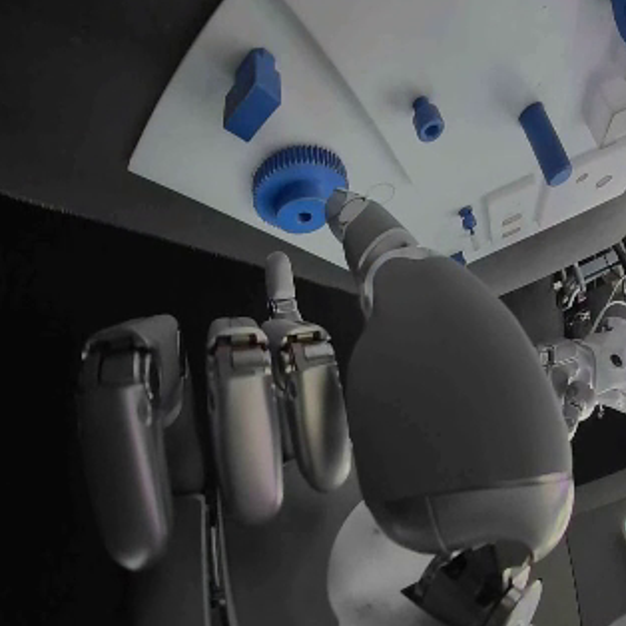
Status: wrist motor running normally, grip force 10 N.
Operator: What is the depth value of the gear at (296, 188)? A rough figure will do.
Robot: Somewhere near 141 millimeters.
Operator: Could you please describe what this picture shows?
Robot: A grey robotic hand is reaching toward a white board that holds several blue parts of different shapes, against a dark background.
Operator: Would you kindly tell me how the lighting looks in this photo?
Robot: Dim, with dark surroundings
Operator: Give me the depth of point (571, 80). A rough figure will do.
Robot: Its depth is about 83 millimeters.
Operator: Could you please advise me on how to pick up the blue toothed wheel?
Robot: Grip it gently by its raised central hub to avoid pressing on the teeth.
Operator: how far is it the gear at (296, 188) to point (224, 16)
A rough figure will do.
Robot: The distance is about 79 millimeters.
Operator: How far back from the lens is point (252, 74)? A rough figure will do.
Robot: Its depth is about 79 millimeters.
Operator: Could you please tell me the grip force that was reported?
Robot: The reported grip force is 10 N.
